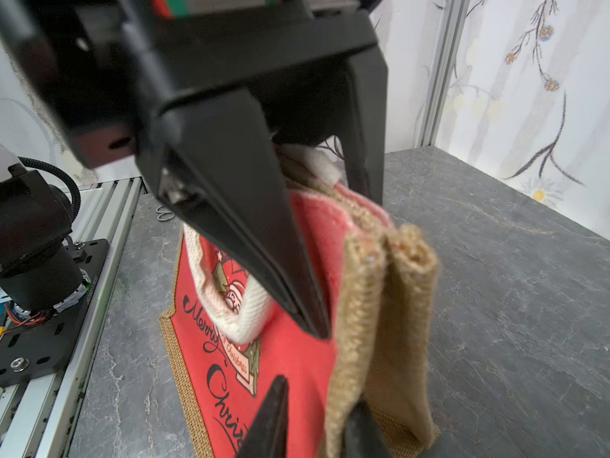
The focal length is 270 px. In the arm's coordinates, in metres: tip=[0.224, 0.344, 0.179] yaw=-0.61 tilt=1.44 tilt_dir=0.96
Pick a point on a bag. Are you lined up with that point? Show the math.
Bag: pixel (253, 340)
Where the gripper would land, going straight down: (311, 402)
Offset right in the picture ≈ -0.030 m
Offset up in the picture ≈ 0.038 m
Picture right, in the arm's axes = (cos(yaw), sin(yaw)) = (cos(-0.61), sin(-0.61)) = (0.820, -0.573)
Picture up, in the arm's axes = (-sin(yaw), cos(yaw)) = (0.573, 0.820)
Move = offset right * picture right + offset up * picture up = -0.030 * (0.820, -0.573) + 0.038 * (0.573, 0.820) = (-0.003, 0.048) m
Goal = tip + move = (0.224, 0.344) + (-0.003, 0.048) = (0.221, 0.392) m
Length of the move = sqrt((-0.003)^2 + 0.048^2) = 0.048 m
Lined up (within 0.02 m)? 0.048 >= 0.02, so no
